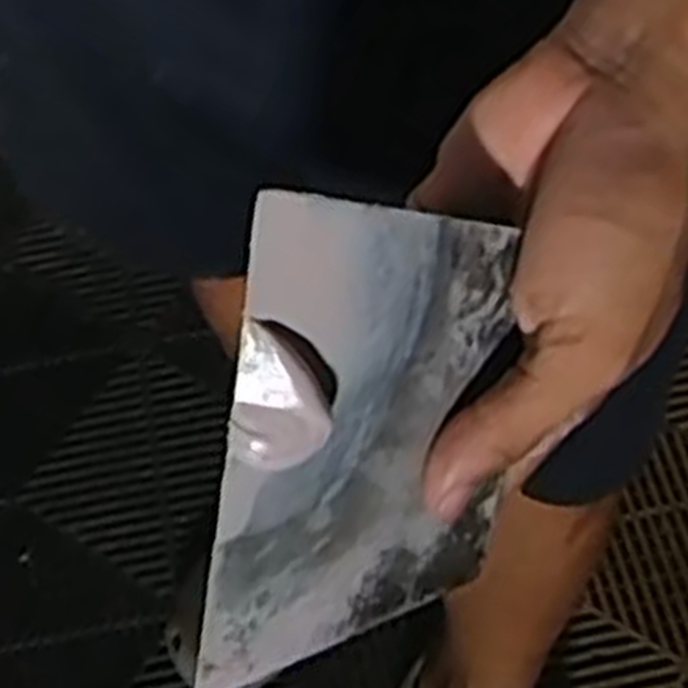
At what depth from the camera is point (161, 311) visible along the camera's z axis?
3.864 ft

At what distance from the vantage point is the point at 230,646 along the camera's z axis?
33.3cm

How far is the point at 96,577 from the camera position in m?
1.079

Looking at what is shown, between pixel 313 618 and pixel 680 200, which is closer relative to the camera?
pixel 680 200

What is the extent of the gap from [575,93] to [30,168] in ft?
1.621

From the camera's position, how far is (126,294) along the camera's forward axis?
119.6 cm

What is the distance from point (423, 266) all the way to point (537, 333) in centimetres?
3.6

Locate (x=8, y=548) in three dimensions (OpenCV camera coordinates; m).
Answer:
(-0.310, 0.189, 1.105)

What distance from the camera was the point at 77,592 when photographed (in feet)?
3.531

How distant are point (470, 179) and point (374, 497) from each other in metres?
0.095

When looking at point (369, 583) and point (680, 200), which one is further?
point (369, 583)

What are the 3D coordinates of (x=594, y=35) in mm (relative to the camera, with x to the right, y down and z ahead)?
(68, -84, 333)

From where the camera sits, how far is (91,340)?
1.183m

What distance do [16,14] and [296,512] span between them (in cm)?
32.5

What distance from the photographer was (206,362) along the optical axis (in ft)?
3.780

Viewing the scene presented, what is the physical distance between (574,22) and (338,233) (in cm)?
10.0

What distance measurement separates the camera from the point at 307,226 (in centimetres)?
28.9

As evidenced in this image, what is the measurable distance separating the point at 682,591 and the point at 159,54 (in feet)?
2.532

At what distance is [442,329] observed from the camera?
33.1cm

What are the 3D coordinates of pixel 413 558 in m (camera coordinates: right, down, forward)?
(0.021, 0.064, 0.364)
